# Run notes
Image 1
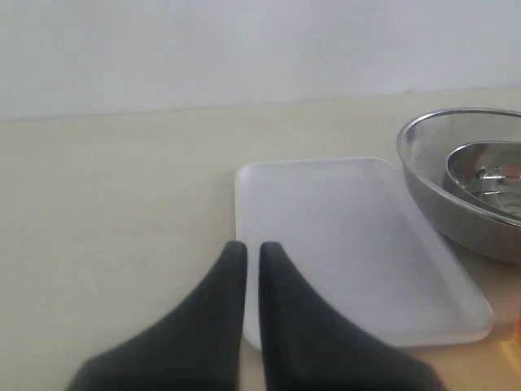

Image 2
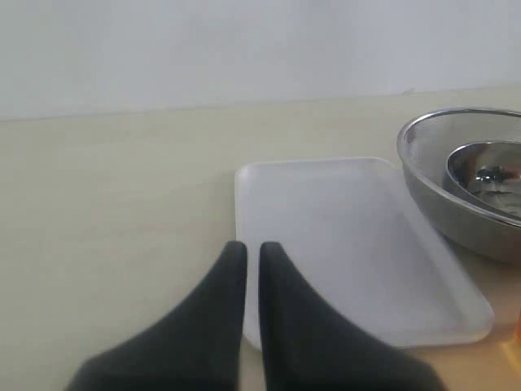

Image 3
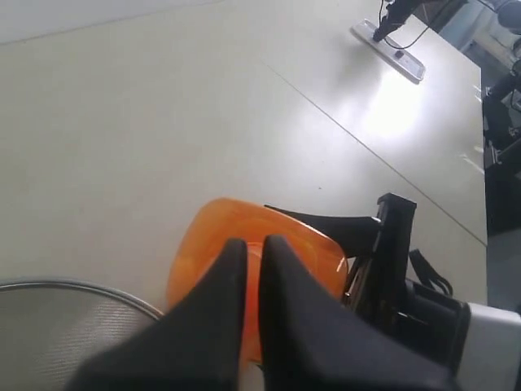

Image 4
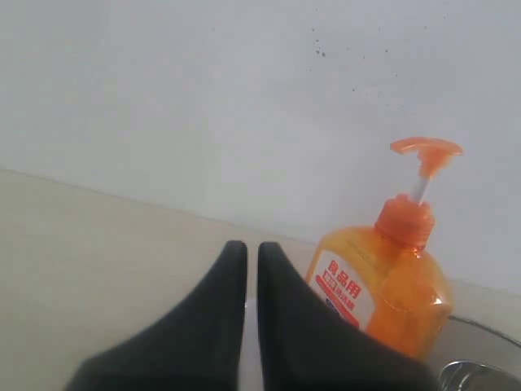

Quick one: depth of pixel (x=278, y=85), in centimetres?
about 61.7 centimetres
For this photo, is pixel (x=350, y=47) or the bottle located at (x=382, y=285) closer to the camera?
the bottle located at (x=382, y=285)
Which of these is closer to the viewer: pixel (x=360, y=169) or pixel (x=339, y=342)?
pixel (x=339, y=342)
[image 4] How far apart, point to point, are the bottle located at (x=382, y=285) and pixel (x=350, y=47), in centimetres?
about 42.1 centimetres
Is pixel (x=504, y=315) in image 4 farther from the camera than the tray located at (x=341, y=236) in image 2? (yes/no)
yes
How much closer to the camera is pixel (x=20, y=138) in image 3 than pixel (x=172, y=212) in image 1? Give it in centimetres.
7.6 centimetres
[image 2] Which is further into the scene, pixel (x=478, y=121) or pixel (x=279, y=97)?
pixel (x=279, y=97)
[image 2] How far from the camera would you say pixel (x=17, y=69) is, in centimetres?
about 61.7 centimetres
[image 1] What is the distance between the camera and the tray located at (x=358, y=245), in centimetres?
about 39.2 centimetres
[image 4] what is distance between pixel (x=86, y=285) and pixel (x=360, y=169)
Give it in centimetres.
about 43.7 centimetres
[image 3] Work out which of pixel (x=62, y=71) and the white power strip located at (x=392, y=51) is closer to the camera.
pixel (x=62, y=71)
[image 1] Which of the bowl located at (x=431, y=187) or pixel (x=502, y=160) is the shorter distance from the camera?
the bowl located at (x=431, y=187)
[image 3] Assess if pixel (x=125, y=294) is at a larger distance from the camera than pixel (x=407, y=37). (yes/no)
no
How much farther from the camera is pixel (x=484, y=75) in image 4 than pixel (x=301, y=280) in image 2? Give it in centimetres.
49.4 centimetres
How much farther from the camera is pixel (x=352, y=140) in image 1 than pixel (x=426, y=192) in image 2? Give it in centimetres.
23.6 centimetres
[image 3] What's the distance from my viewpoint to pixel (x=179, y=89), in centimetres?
about 52.4 centimetres
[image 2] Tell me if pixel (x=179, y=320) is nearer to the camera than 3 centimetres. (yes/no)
no
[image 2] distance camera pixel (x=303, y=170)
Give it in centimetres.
about 50.6 centimetres
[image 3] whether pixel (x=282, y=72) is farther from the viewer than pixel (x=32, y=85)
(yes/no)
yes
